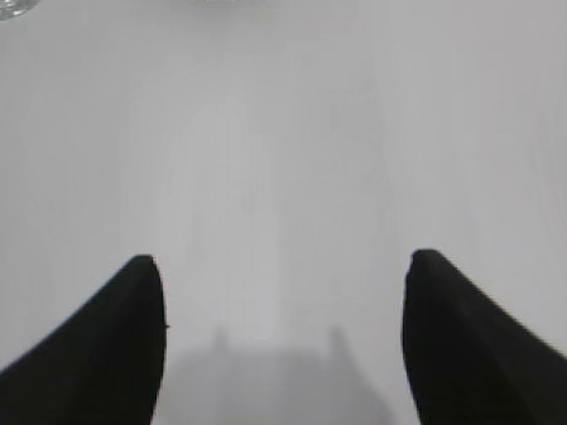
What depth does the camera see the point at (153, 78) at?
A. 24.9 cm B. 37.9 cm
B

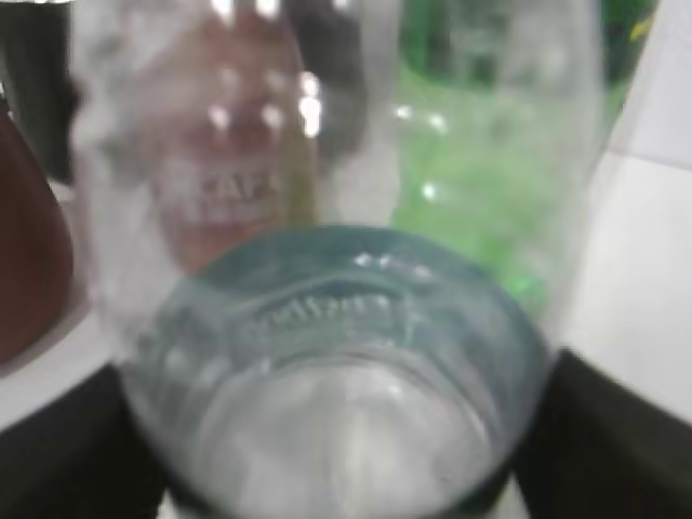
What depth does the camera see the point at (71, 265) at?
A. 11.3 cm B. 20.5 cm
B

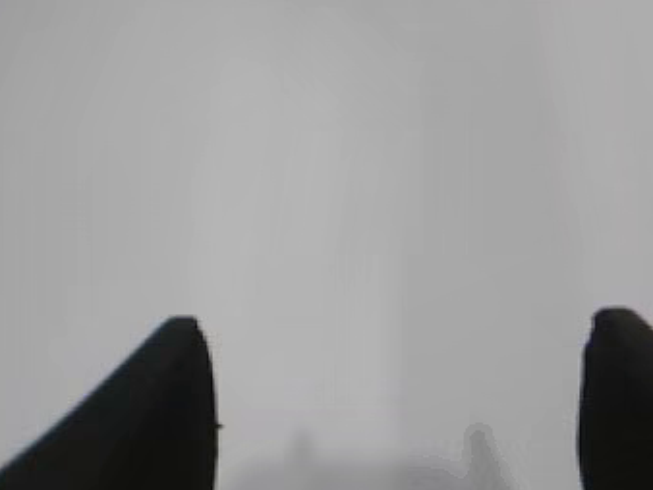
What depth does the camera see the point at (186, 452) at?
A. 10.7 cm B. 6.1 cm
A

